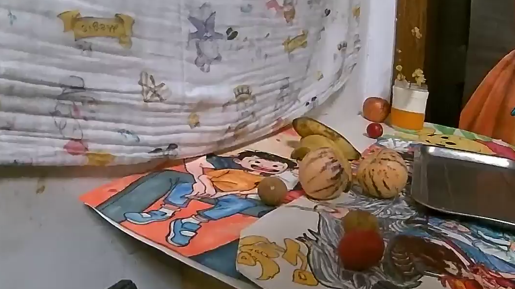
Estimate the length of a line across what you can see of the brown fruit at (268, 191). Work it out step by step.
True size ≈ 2.9 cm
Opposite edges: (257, 191), (287, 191)
Size in pixels = 287 - 257 = 30 px
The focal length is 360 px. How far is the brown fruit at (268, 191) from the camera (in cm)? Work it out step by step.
Distance = focal length · true size / size in pixels = 360 · 2.9 / 30 = 34.8 cm
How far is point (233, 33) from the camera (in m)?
0.388
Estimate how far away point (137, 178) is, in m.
0.362
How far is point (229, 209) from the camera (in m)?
0.327
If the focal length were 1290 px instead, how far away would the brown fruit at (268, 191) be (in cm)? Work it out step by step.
Distance = focal length · true size / size in pixels = 1290 · 2.9 / 30 = 124.7 cm
